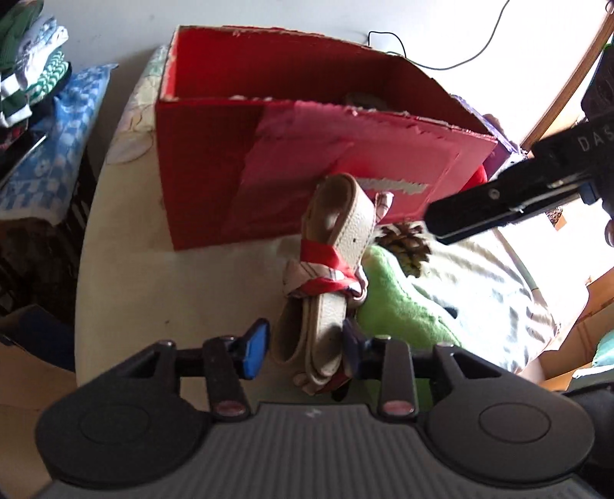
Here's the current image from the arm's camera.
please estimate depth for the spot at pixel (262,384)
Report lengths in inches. approx. 6.7 inches
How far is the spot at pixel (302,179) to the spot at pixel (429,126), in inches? approx. 4.0 inches
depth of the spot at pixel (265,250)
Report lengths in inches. approx. 9.0 inches
